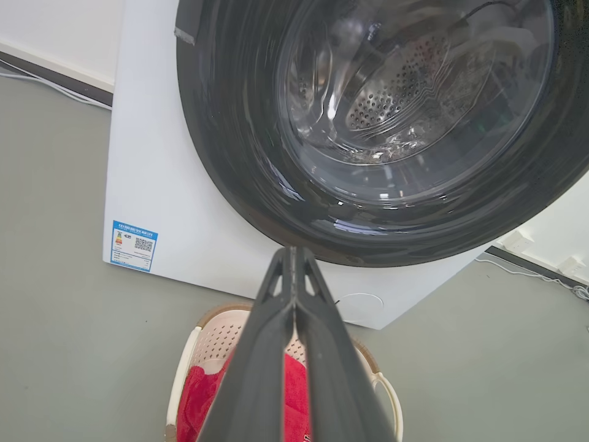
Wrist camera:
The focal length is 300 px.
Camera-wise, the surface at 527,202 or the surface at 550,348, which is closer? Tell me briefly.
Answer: The surface at 527,202, I think.
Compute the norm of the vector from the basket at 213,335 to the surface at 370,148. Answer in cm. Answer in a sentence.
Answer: The distance is about 33.5 centimeters.
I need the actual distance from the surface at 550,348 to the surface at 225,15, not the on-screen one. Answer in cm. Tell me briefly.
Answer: Roughly 117.6 centimeters in a straight line.
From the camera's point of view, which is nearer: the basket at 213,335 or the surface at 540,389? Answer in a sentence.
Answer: The basket at 213,335 is closer to the camera.
